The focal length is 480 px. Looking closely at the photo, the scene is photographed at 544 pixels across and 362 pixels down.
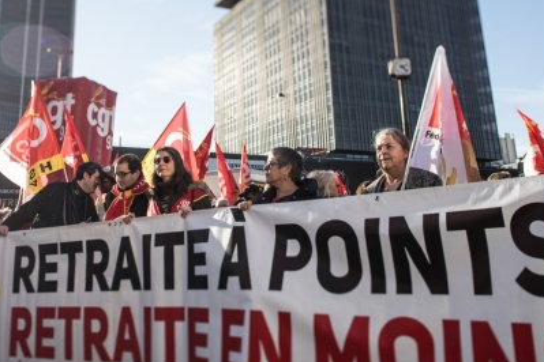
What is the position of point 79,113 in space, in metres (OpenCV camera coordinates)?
(-3.45, -1.21, 8.42)

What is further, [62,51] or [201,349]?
[62,51]

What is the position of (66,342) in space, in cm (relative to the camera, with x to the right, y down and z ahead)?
(-159, 125, 358)

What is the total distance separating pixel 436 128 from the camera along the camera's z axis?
388 cm

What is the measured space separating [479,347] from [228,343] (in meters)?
1.44

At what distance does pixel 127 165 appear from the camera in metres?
4.22

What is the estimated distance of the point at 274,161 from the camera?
138 inches

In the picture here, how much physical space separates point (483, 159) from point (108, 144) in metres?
80.4

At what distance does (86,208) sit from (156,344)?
5.85ft

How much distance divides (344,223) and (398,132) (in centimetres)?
95

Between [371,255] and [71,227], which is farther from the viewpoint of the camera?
[71,227]

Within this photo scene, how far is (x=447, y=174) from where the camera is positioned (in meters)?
3.86

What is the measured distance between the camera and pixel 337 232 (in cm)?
288

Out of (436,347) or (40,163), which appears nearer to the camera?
(436,347)

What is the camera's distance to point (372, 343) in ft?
8.38

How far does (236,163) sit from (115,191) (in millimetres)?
28415

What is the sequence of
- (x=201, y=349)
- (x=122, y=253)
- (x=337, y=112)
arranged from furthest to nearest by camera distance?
(x=337, y=112), (x=122, y=253), (x=201, y=349)

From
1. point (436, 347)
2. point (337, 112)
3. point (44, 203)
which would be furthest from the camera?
point (337, 112)

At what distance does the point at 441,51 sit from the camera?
4.15 m

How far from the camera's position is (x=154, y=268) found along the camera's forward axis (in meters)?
3.42

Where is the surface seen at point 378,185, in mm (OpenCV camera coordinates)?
(782, 37, 3542)

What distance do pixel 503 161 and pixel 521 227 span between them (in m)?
87.5

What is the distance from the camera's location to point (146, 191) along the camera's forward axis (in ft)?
13.6
